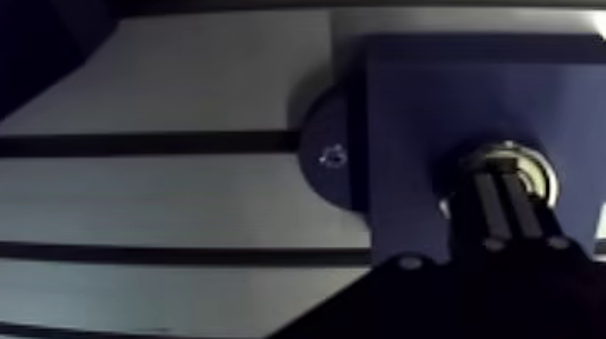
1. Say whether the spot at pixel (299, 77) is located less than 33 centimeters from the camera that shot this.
yep
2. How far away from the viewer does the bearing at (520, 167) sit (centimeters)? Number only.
17.2
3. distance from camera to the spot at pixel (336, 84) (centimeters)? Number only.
19.8
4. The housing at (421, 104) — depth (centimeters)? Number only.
17.4
